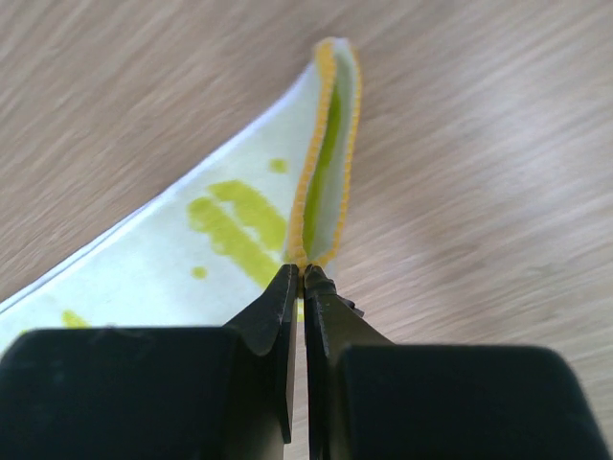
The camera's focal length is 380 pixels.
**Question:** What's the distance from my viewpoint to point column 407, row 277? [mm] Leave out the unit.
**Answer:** 239

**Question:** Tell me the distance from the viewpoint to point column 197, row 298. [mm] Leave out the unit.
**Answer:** 279

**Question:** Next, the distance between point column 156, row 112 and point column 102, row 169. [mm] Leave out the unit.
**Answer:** 61

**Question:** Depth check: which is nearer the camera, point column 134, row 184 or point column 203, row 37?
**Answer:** point column 203, row 37

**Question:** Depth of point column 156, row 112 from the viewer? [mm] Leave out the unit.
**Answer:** 231

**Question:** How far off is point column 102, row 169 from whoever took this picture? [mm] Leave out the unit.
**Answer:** 254

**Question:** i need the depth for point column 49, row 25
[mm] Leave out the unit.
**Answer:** 224

